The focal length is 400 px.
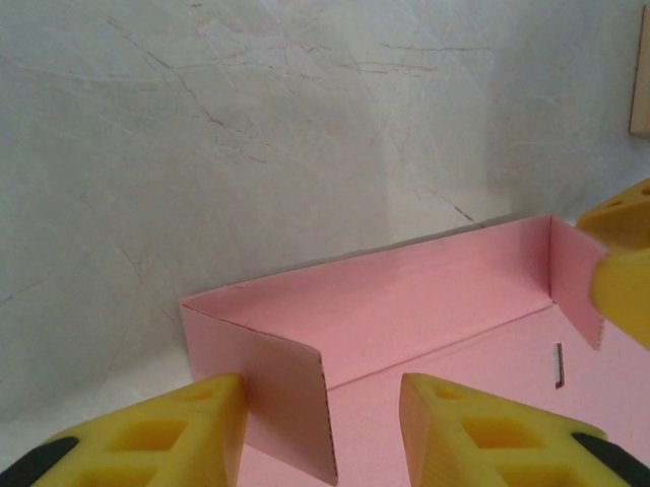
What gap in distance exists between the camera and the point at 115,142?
9.8 cm

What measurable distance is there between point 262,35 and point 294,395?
95mm

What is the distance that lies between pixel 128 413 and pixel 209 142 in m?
0.068

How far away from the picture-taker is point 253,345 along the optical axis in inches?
3.44

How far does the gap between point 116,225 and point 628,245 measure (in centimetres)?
16.1

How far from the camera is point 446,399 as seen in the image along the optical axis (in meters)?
0.076

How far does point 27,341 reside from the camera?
0.305 feet

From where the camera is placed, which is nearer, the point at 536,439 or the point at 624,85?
the point at 536,439

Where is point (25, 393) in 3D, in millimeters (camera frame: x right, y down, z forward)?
(-69, 35, 93)

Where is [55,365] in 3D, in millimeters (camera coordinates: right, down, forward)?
(-64, 29, 95)

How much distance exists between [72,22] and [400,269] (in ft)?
0.366

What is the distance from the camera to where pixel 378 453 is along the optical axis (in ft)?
0.444

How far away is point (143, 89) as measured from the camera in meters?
0.099

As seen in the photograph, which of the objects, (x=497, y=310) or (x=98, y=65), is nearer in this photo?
(x=98, y=65)

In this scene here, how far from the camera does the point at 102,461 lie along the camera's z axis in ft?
0.189

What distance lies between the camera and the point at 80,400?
9.8cm

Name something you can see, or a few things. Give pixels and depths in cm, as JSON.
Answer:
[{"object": "box", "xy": [406, 304], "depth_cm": 13.5}]

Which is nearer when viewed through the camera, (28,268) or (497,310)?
(28,268)
